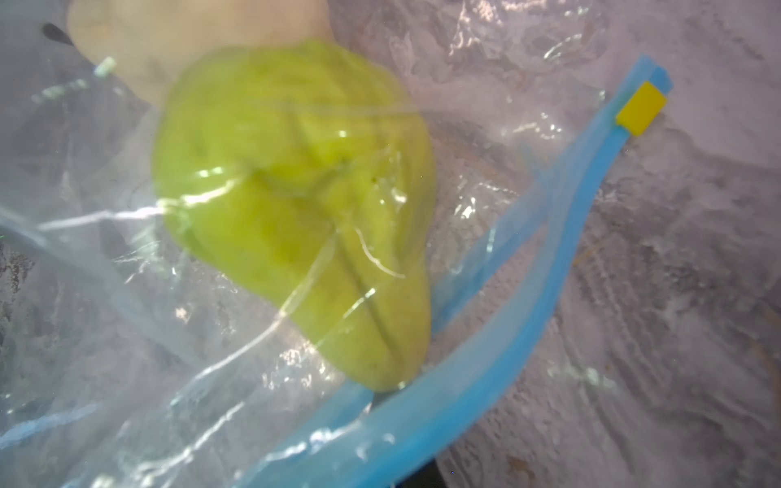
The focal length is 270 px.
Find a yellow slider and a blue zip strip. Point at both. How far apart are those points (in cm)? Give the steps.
Yellow slider: at (639, 107), depth: about 8.9 cm
Blue zip strip: at (558, 264), depth: about 9.5 cm
Offset in the image plane: about 5.3 cm
Depth offset = 9.5 - 8.9 = 0.6 cm
Distance = sqrt(offset in the image plane^2 + depth offset^2) = sqrt(5.3^2 + 0.6^2) = 5.3 cm
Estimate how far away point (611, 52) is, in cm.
9.7
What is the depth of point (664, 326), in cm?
8.5
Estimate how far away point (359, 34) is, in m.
0.125
